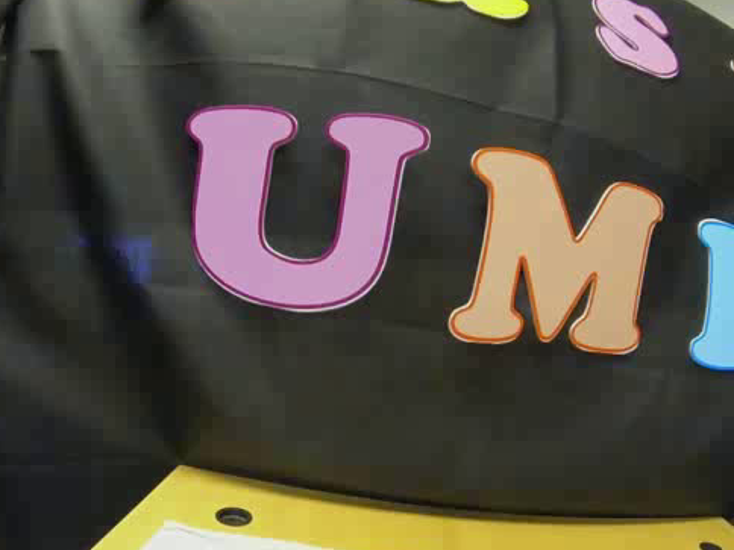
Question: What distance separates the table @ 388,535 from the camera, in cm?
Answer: About 56.0 cm.

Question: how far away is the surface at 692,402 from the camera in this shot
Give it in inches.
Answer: About 23.5 in.

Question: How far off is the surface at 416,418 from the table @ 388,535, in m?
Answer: About 0.191 m.

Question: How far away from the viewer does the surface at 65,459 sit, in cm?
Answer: About 66.2 cm.

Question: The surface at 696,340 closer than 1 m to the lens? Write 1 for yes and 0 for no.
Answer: 1

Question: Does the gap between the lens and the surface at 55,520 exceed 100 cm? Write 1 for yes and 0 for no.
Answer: 0

